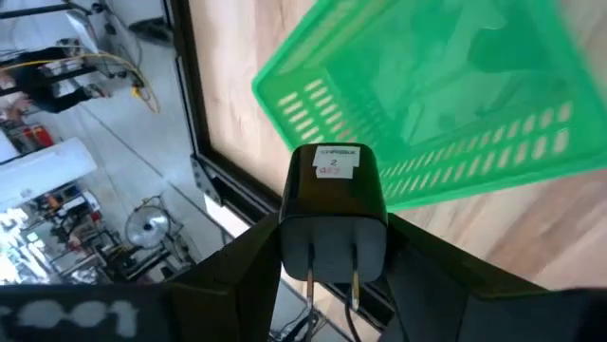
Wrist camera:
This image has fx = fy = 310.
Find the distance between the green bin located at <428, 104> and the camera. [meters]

0.194 m.

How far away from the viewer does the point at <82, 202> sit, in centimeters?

447.9 cm.

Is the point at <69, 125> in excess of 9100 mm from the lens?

No.

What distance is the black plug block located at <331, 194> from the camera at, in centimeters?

9.3 cm.

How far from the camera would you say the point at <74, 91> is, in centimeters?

327.7 cm.

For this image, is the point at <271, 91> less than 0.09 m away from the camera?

No.

